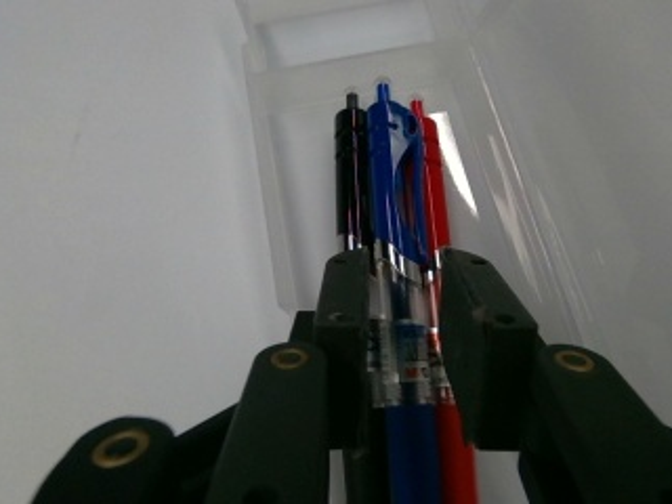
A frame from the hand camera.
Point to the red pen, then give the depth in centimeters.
(x=431, y=175), 13.5 cm
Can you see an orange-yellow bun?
No
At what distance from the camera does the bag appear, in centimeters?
Bag not found
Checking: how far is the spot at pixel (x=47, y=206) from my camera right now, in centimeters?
15.4 cm
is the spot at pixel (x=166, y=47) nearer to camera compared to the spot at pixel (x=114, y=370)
No
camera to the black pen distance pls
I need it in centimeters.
13.8 cm
